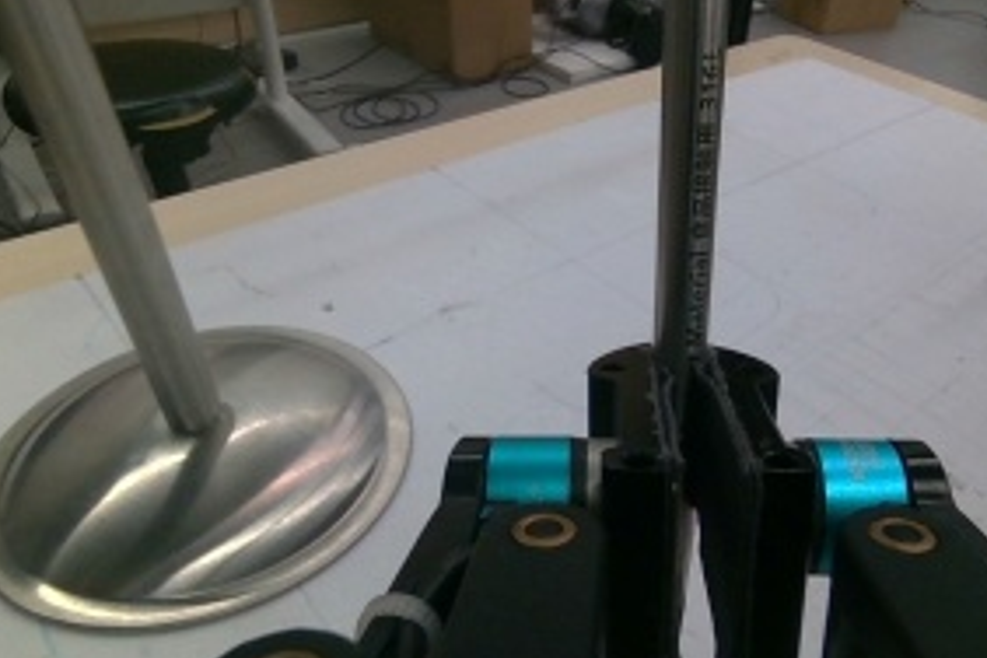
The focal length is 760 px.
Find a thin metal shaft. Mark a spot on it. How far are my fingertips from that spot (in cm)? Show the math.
Where the fingertips would meet: pixel (667, 425), depth ~ 11.4 cm
Thin metal shaft: pixel (47, 61), depth ~ 18.0 cm
Forward = object depth - fingertip depth = 18.0 - 11.4 = 6.6 cm
Right of the fingertips ~ -14.2 cm
Down from the fingertips ~ -8.2 cm
Total distance = sqrt(forward**2 + right**2 + down**2) = sqrt(6.6**2 + (-14.2)**2 + (-8.2)**2) = 17.7 cm
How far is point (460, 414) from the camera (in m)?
0.310
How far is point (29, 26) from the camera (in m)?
0.174
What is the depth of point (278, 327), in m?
0.337
